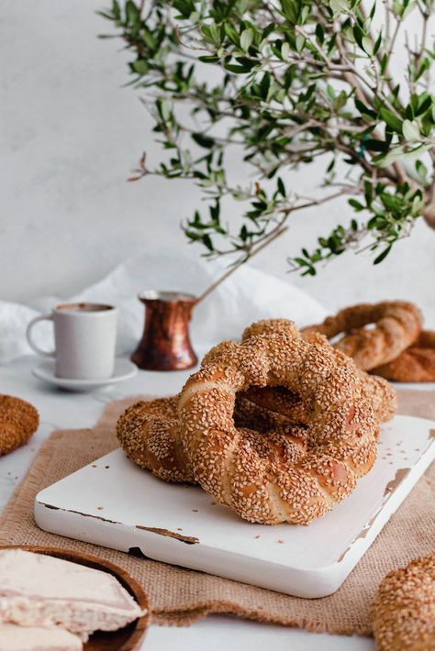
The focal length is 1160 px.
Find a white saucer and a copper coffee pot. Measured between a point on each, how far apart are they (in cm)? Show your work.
White saucer: pixel (84, 384), depth ≈ 127.0 cm
Copper coffee pot: pixel (166, 332), depth ≈ 139.6 cm
Difference across the image ≈ 10.1 cm
Depth difference = 139.6 − 127.0 = 12.6 cm
Straight-line distance = √(difference across the image² + depth difference²) = √(10.1² + 12.6²) = 16.1 cm
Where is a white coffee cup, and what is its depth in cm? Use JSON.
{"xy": [81, 340], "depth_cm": 128.6}
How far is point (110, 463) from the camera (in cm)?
103.5
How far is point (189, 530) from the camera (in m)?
0.93
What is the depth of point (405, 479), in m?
1.03
